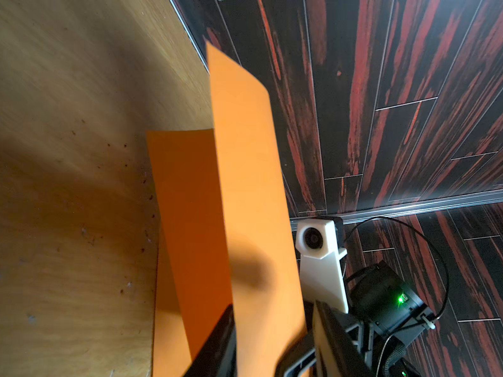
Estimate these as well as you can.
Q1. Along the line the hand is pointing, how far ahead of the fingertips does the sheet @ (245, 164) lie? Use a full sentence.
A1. The axial distance from the jaws to the sheet @ (245, 164) is 1.3 inches.

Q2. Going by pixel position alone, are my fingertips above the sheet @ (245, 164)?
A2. No.

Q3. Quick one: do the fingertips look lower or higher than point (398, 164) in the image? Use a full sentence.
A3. The fingertips are lower in the image.

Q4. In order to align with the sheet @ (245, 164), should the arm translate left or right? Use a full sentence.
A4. To line up with the sheet @ (245, 164), the gripper must shift left.

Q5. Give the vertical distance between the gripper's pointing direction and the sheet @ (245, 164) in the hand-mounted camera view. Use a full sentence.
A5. The TCP, moving up or down in the tool frame to center on the sheet @ (245, 164), needs to go 2.1 inches up.

